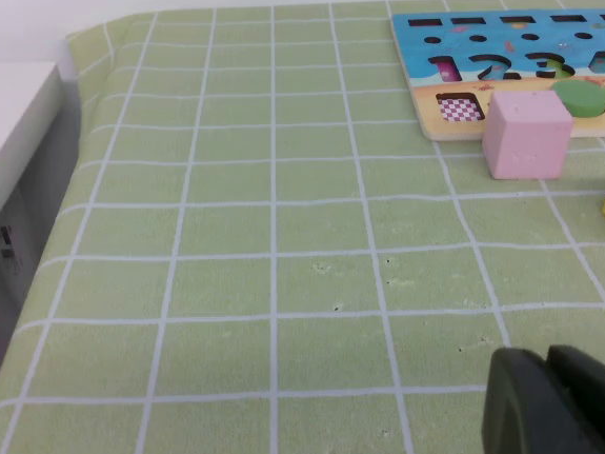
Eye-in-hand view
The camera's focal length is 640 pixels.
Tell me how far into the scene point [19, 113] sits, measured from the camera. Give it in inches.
It's roughly 19.2 in from the lens.
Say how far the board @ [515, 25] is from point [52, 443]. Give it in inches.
17.3 in or so.
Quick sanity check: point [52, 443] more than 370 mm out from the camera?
Nope
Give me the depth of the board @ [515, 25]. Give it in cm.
Maybe 50.3 cm.
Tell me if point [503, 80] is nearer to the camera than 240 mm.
Nope
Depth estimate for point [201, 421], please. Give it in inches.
About 9.7 in.
